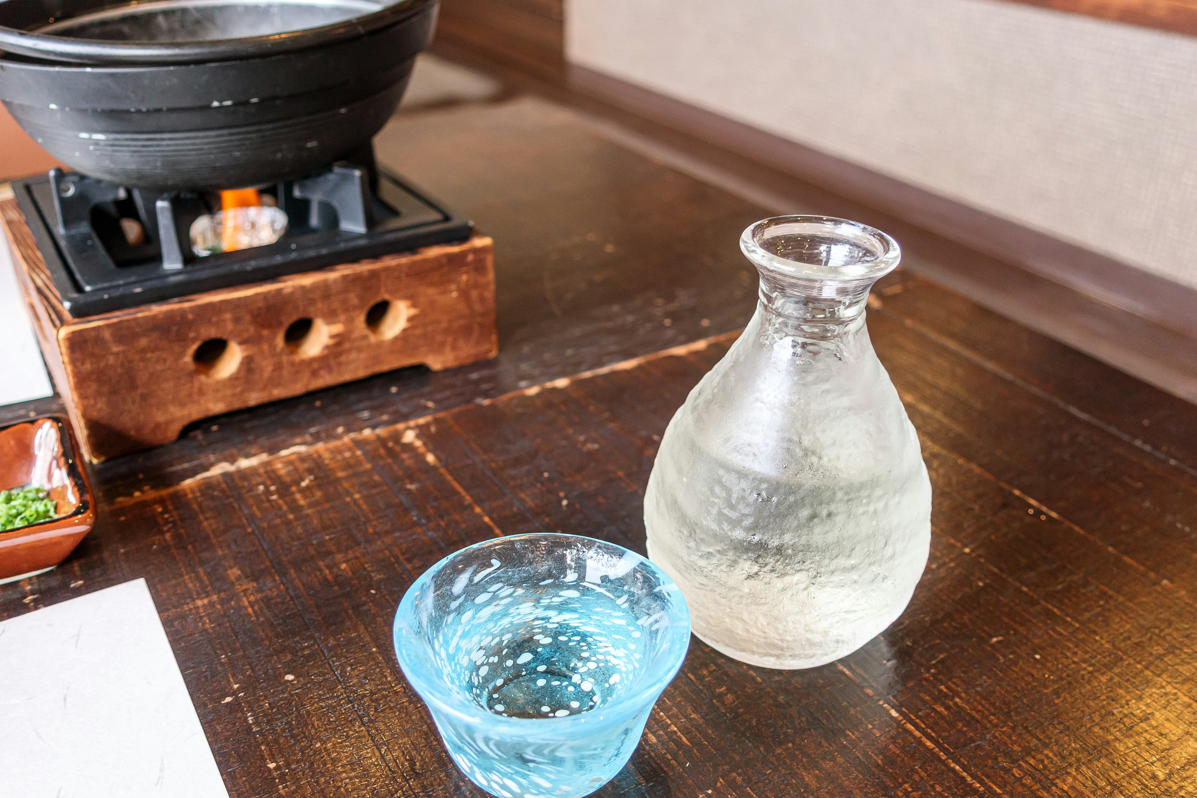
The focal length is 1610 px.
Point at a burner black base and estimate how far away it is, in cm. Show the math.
Position in the image: (177, 273)
Edges: (37, 248), (464, 219)
Size in pixels = sqrt((464 - 37)^2 + (248 - 219)^2) = 428 px
True size ≈ 18.3 cm
Distance = focal length * true size / size in pixels = 1610 * 18.3 / 428 = 68.8 cm
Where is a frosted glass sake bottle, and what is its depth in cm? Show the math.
Position in the image: (795, 464)
Edges: (777, 665), (820, 217)
Size in pixels = sqrt((820 - 777)^2 + (665 - 217)^2) = 450 px
True size ≈ 13.3 cm
Distance = focal length * true size / size in pixels = 1610 * 13.3 / 450 = 47.6 cm
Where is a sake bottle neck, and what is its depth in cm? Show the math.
Position in the image: (816, 278)
Edges: (760, 324), (879, 230)
Size in pixels = sqrt((879 - 760)^2 + (324 - 230)^2) = 152 px
True size ≈ 4.4 cm
Distance = focal length * true size / size in pixels = 1610 * 4.4 / 152 = 46.6 cm
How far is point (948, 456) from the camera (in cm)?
64.8
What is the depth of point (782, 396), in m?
0.467
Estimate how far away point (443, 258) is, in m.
0.703
